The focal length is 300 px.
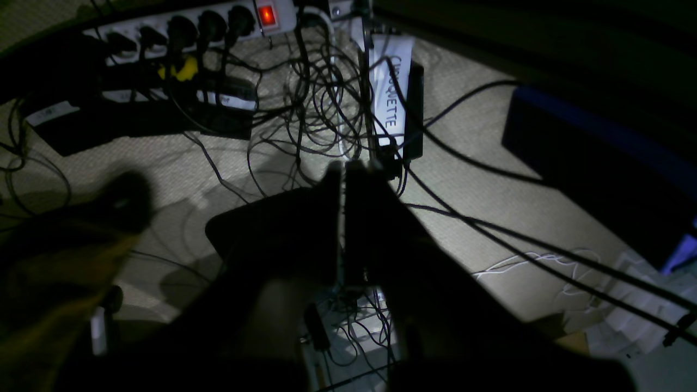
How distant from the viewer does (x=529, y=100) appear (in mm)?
229

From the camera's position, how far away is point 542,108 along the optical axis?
0.22 m

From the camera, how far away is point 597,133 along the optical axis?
179 millimetres
